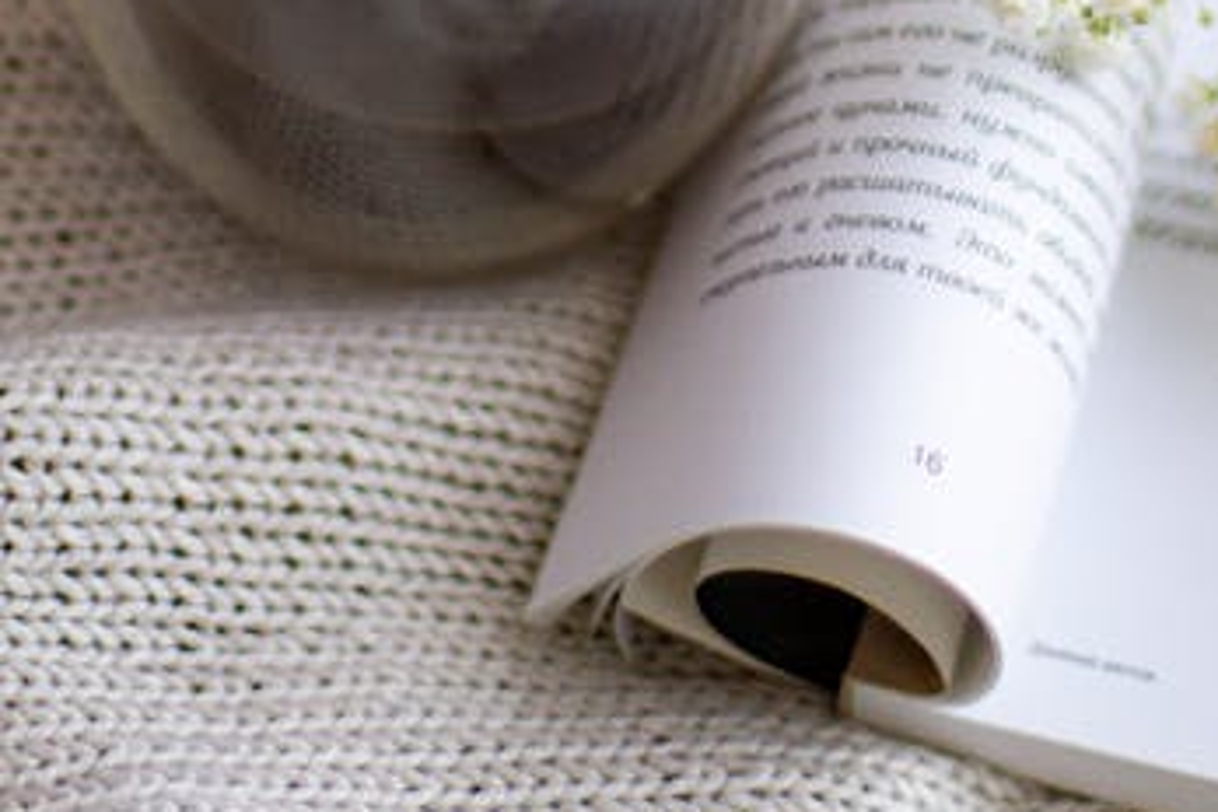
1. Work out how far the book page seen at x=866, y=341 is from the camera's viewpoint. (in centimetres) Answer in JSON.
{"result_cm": 45.0}
